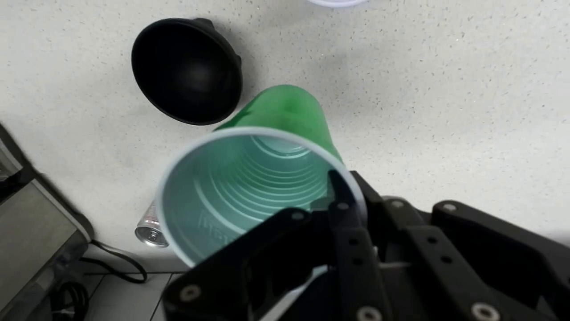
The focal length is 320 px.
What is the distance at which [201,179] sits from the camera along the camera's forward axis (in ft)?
0.611

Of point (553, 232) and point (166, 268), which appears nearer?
point (553, 232)

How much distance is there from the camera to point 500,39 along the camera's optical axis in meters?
0.337

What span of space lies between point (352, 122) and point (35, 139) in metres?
0.519

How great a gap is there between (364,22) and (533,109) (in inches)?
8.93

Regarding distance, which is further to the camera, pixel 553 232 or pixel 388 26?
pixel 553 232

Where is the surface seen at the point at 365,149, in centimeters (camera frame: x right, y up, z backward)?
(10.8, 1.1, -45.3)

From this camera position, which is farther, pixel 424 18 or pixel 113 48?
pixel 113 48

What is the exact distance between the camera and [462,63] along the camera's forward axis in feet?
1.178

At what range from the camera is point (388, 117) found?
1.364ft

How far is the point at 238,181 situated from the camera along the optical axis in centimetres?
21.4

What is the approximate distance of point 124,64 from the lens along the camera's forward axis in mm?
425

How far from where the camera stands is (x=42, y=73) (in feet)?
1.488

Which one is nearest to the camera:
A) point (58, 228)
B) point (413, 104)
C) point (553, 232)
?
point (413, 104)

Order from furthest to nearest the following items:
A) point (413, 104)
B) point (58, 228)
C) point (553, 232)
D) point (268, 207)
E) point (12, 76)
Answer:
point (58, 228) > point (553, 232) > point (12, 76) > point (413, 104) > point (268, 207)

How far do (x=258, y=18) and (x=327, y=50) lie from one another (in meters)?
0.085

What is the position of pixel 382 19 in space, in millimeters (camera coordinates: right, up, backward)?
(100, 144, -342)

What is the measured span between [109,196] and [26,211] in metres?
0.128

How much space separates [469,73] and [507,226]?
1.017 ft

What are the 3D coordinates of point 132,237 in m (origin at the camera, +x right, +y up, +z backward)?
(-0.332, -0.172, -0.694)

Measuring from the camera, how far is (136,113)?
474mm

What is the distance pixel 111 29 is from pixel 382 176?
409 mm

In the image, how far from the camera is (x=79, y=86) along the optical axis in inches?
18.05
